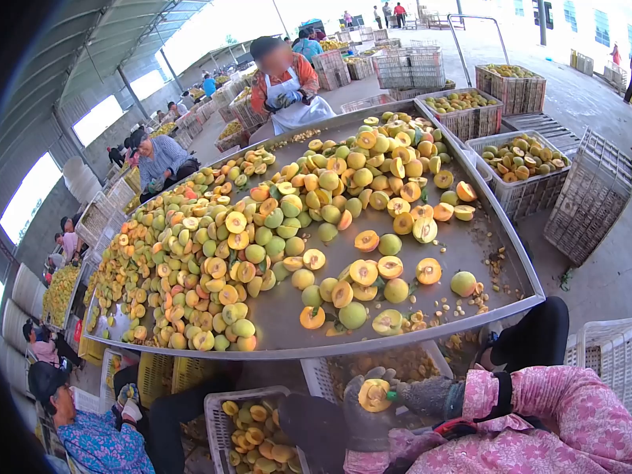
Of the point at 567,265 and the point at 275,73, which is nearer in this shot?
the point at 567,265

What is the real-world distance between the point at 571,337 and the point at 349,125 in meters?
1.335

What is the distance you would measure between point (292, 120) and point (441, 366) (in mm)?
1506

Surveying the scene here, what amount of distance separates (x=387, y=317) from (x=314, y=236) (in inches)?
14.95

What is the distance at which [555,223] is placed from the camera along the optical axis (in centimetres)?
66.6

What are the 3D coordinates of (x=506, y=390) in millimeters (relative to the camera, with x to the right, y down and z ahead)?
(260, 220, 211)

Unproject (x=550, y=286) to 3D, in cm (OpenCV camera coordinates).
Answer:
(98.2, 20.7, 65.0)

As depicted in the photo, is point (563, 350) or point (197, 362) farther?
point (197, 362)

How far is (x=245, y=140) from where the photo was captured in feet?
6.441

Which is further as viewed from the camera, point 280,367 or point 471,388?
point 280,367

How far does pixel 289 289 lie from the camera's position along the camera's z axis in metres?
0.665

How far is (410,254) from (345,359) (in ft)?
1.456

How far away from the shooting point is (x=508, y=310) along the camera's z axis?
0.364 metres

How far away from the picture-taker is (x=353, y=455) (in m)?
0.260

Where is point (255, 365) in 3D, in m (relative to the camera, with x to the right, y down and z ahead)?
(-0.299, 0.589, 0.995)

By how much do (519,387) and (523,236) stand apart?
0.984 meters

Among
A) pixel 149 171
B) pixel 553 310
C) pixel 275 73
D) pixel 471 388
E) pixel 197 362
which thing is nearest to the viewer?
pixel 471 388

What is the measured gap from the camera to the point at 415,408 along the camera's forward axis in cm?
27.9

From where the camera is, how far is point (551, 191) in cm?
75.4

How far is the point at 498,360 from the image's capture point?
19.03 inches

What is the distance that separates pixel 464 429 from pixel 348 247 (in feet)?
1.885

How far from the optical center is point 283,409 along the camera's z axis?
465 mm

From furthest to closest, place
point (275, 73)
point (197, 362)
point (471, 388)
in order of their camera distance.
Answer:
point (275, 73), point (197, 362), point (471, 388)
